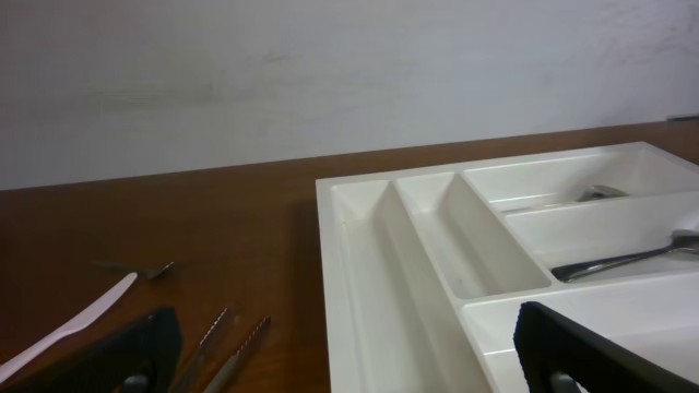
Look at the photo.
Q: How close are the fingertips to the knife seen at (232, 366), distance-wise? (in m) Round it. Digits only.
A: 0.23
Q: Is the fingertip distance to the tray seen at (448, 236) shorter than 0.2 metres? Answer yes or no.
A: no
Q: How far in front of the tool tip does the spoon seen at (579, 271) sit along the gripper's pointing direction, ignoring sideways offset? (in m) Round it. Digits only.
A: 0.20
Q: What's the sideways correction so the jaws line up with the spoon seen at (579, 271)? (in m) Round it. Digits only. Positive means left.
A: -0.22
